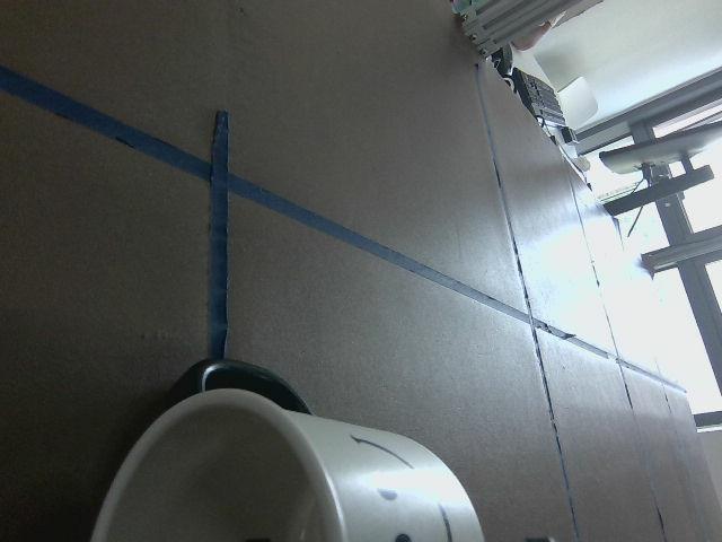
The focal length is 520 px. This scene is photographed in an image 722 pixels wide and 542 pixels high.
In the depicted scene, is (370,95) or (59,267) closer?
(59,267)

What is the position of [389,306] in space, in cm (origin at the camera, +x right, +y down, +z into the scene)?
(1.8, 2.1, 33.7)

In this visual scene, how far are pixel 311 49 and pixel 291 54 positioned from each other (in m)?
0.028

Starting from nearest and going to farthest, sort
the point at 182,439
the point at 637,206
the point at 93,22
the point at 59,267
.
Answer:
the point at 182,439, the point at 59,267, the point at 93,22, the point at 637,206

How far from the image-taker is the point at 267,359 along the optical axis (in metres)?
0.240

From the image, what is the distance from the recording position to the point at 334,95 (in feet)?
1.181

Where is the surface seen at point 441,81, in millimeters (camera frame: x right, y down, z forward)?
(84, -200, 547)

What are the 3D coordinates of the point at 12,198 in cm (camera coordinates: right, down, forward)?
(-11.4, -2.5, 17.1)

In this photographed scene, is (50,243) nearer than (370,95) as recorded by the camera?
Yes

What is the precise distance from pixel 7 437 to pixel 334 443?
96 millimetres

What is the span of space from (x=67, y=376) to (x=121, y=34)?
150 mm

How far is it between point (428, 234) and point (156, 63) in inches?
9.29

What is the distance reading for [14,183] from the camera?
17.3 cm

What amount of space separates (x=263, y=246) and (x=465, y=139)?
0.356m

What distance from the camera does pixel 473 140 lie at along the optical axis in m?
0.571

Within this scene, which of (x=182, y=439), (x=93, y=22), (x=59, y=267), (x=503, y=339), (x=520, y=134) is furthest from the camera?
(x=520, y=134)

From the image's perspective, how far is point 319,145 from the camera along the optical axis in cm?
32.8

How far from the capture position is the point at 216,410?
15.1 centimetres

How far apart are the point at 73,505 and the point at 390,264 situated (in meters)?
0.235

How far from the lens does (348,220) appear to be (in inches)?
12.86

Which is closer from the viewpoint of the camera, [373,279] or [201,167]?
[201,167]

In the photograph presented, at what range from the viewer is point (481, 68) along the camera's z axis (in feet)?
2.233

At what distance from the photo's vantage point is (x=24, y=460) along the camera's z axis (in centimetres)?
15.2
